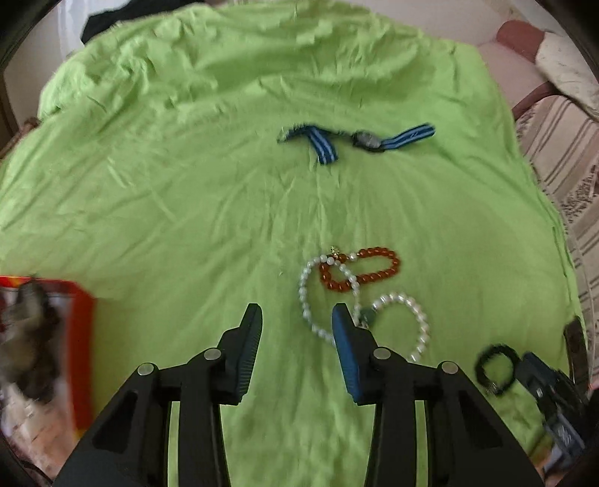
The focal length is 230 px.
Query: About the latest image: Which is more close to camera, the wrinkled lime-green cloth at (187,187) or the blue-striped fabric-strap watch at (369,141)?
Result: It's the wrinkled lime-green cloth.
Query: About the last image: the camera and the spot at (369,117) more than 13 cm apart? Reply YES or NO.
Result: YES.
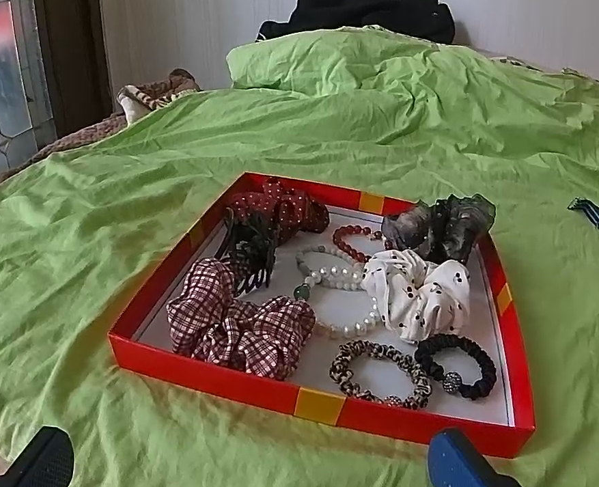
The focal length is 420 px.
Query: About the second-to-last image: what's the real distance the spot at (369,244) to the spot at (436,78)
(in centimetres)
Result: Best guess: 37.0 cm.
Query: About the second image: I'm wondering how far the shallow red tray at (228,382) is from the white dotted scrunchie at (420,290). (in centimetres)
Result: roughly 14.9 cm
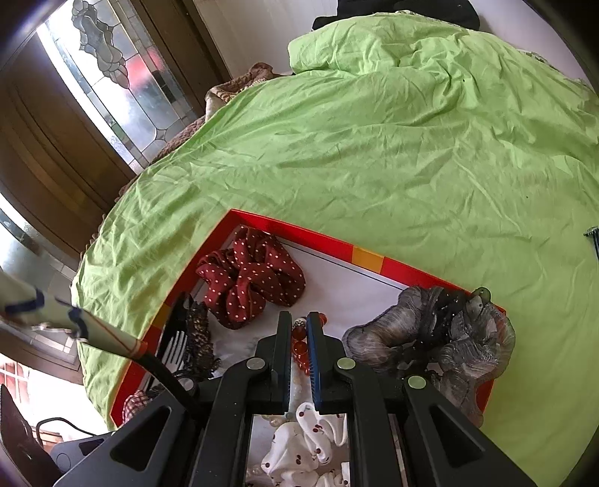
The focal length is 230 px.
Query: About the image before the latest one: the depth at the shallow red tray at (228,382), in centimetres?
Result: Approximately 22.1 cm.
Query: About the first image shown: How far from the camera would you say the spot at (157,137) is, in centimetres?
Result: The spot at (157,137) sits about 22.8 cm away.
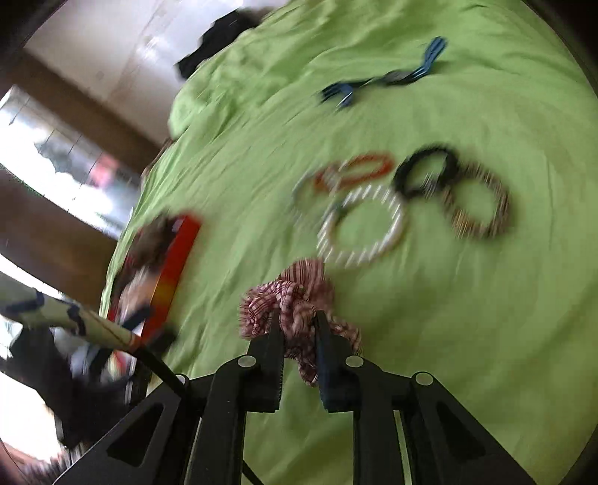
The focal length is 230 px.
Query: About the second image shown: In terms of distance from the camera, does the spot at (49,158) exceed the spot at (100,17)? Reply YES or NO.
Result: NO.
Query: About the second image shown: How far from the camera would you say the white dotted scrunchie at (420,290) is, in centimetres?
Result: 28.9 cm.
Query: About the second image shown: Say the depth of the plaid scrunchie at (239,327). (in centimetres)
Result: Roughly 24.4 cm.
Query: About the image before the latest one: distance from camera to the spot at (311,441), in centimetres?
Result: The camera is 10.3 cm from the spot at (311,441).
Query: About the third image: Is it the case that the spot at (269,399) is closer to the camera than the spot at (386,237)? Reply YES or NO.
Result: YES.
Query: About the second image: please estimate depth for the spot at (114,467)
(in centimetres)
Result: Looks like 18.5 cm.
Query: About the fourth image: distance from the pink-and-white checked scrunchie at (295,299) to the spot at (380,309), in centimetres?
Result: Approximately 5.3 cm.
